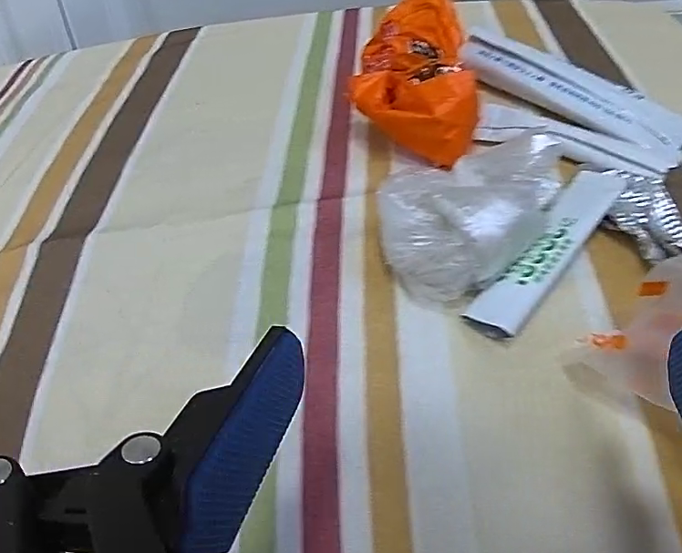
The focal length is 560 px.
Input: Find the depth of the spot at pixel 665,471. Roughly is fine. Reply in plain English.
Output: Roughly 15 centimetres.
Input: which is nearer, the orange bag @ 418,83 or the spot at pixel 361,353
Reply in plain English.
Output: The spot at pixel 361,353 is nearer the lens.
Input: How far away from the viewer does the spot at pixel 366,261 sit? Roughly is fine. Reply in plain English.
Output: Approximately 22 centimetres.
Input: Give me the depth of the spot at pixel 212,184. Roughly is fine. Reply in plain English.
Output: About 27 centimetres.
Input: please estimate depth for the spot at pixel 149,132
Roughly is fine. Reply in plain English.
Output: Estimated at 32 centimetres.
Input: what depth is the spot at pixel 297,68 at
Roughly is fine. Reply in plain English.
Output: Depth: 34 centimetres.
